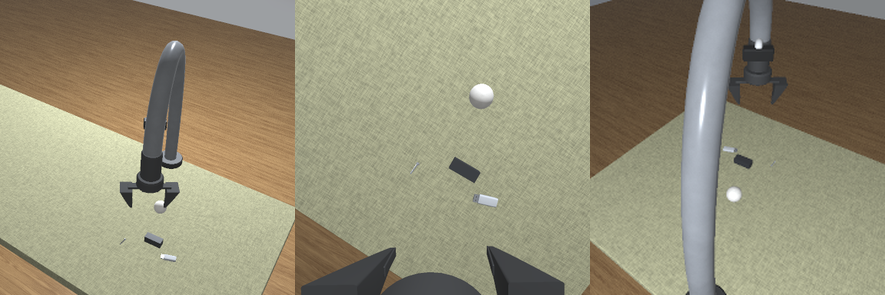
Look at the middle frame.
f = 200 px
From the camera, how far is the bolt @ <416, 164>, in meters?
Answer:
0.347 metres.
How far is point <552, 163> from the bolt @ <416, 164>, in meters?
Answer:
0.240 metres.
Please report the distance between the lens and the ball @ <481, 96>. Measure in meters.
Answer:
0.299 metres.
